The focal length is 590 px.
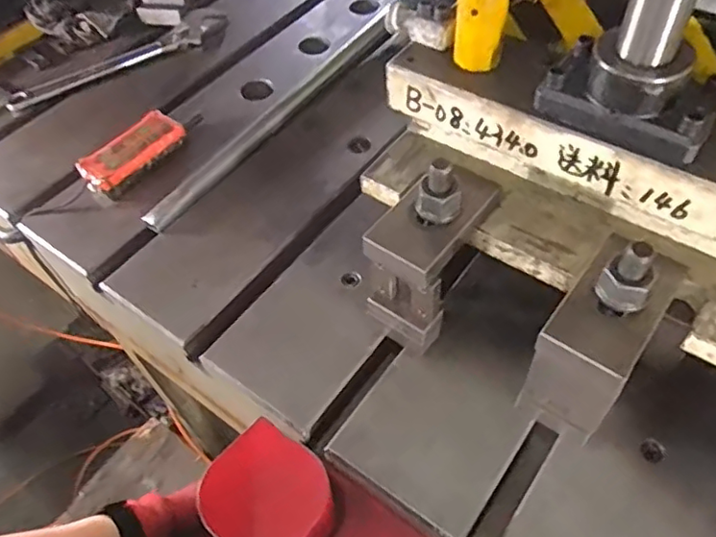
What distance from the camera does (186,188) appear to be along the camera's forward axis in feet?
2.998

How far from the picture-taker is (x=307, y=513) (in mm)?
575

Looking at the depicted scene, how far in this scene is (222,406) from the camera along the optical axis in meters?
1.014

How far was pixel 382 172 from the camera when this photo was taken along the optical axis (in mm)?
729

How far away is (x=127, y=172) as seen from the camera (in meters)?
0.924

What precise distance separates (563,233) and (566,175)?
0.069m

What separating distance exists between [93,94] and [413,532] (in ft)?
3.177

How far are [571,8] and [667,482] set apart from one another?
1.629 feet

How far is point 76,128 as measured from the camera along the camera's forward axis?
1086 mm

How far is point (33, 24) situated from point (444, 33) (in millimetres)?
951

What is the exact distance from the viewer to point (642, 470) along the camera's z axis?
0.610m

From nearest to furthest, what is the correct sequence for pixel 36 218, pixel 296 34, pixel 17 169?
pixel 36 218
pixel 17 169
pixel 296 34

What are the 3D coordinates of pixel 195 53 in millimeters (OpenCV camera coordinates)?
(-321, -426, 1178)

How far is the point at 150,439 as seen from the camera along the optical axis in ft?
5.037

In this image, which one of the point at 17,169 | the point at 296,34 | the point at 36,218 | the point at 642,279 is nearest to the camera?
the point at 642,279

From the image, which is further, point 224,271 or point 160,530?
point 224,271

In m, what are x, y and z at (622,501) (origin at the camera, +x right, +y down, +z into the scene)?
(0.266, 0.235, 0.591)

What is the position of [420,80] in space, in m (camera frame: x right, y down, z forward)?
(0.069, -0.208, 0.655)

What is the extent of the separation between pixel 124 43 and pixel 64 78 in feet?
0.475

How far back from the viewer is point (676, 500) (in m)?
0.588

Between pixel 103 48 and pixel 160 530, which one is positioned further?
pixel 103 48

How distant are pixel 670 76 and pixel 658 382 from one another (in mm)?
328

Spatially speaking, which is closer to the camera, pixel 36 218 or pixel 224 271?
pixel 224 271
